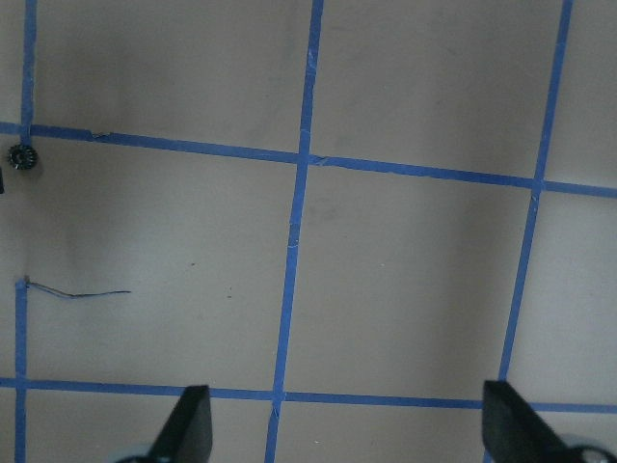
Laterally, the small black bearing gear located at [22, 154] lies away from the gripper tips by 11 inches to the left.
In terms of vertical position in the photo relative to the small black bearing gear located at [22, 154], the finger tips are further down.
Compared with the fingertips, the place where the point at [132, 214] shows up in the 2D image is higher.
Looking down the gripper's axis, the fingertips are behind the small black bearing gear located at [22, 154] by 10 inches.
